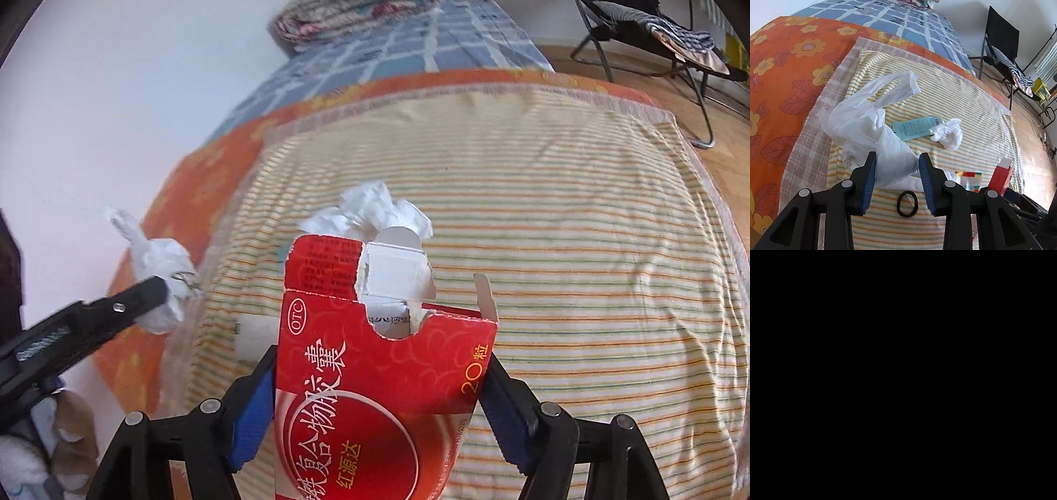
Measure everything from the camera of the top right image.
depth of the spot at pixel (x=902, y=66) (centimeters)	35
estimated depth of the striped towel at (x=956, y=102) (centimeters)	36
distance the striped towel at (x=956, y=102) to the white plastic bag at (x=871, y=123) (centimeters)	30
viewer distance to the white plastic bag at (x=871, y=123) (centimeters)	12
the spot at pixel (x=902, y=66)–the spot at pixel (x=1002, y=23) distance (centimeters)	166
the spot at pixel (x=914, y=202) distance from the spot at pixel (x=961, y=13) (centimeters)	185
